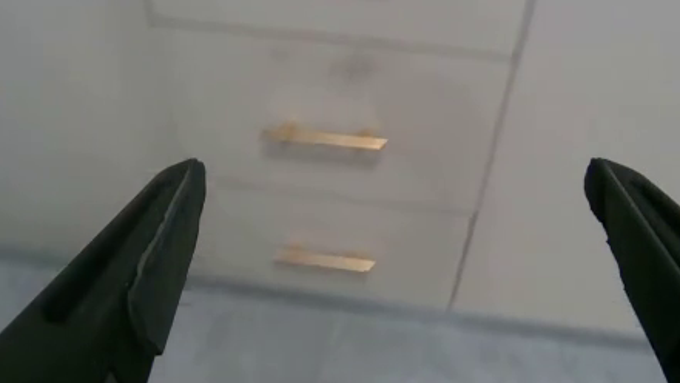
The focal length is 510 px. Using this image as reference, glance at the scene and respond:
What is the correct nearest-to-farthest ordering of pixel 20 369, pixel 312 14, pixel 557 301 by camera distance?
pixel 20 369 → pixel 312 14 → pixel 557 301

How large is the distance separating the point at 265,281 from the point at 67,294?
73.3 cm

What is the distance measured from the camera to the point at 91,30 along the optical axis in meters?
0.572

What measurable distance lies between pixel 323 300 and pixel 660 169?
1.873ft

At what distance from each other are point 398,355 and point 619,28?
0.594 m

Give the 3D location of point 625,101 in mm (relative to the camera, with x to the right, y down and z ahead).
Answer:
(299, -94, 514)

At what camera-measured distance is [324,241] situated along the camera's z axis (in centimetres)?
72.6

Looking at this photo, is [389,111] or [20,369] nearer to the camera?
[20,369]

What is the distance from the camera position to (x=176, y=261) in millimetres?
115

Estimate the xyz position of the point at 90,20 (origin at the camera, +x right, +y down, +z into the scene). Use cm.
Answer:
(-27.5, -18.8, 56.3)

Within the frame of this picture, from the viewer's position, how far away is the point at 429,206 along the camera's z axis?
25.55 inches

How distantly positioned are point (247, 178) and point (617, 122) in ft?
1.470

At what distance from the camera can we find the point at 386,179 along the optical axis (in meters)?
0.633

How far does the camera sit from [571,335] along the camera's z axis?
860mm

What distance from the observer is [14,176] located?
2.505 ft

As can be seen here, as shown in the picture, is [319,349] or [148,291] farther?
[319,349]

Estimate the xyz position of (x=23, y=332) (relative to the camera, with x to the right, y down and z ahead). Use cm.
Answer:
(-5.0, 2.3, 8.2)

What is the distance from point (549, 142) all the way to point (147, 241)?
536 mm

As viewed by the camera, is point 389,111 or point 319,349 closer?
point 389,111

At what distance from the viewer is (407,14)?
49.5 centimetres

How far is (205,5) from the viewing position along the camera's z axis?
52.7cm

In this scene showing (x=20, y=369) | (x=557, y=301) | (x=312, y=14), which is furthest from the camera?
(x=557, y=301)

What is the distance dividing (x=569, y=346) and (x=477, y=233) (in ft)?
1.192
